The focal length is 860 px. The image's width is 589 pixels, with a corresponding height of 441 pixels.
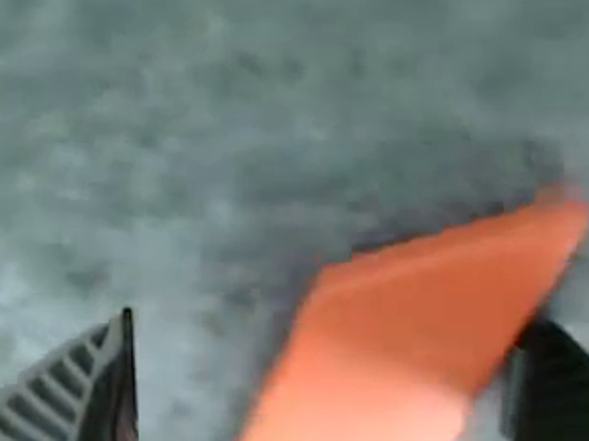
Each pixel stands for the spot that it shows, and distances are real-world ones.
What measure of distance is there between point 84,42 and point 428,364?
2.63 inches

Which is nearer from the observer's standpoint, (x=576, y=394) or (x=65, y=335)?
(x=576, y=394)

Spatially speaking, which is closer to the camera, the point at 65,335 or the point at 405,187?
the point at 405,187

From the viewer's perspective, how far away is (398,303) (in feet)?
0.39

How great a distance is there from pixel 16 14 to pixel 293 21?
0.135 ft

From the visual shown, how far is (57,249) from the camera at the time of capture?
5.40 inches

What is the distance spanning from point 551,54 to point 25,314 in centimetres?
9.2

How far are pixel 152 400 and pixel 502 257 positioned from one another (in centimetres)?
6.5

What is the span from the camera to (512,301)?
0.386 feet

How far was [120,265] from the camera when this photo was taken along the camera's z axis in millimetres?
136

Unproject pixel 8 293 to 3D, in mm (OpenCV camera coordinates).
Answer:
(-48, 12, 142)

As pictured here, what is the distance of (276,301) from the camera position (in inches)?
5.26

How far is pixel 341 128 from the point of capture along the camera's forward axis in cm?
12.0

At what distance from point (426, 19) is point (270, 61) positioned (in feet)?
0.07

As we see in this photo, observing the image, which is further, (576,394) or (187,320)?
(187,320)

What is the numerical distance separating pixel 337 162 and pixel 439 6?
26mm

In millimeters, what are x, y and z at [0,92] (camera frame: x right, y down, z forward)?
(-45, -20, 128)

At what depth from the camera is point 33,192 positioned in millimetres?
134

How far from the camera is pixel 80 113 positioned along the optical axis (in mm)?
127

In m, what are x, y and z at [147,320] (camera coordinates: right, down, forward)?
(-0.024, 0.016, 0.140)

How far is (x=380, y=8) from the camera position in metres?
0.11
